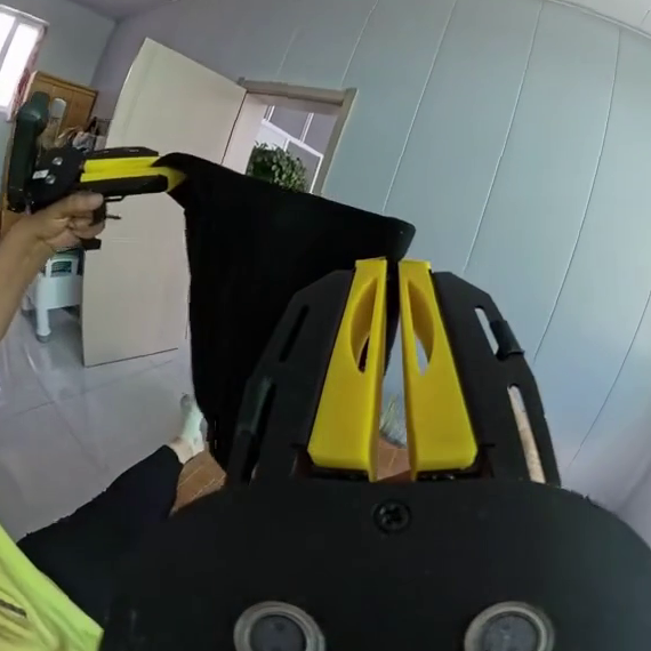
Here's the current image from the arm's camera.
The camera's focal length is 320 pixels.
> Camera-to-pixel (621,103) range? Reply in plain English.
Roughly 1.27 meters.
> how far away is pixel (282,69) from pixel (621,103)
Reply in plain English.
It's about 3.04 meters.
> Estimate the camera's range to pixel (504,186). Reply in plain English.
Approximately 1.87 meters.
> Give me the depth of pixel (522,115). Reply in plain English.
It's about 1.68 meters away.
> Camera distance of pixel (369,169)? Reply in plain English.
Estimated at 2.30 meters.
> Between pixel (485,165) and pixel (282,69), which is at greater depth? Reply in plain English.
Pixel (282,69) is further.
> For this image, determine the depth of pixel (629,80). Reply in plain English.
1.18 meters from the camera.
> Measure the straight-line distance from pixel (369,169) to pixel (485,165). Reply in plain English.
Just about 0.91 meters.
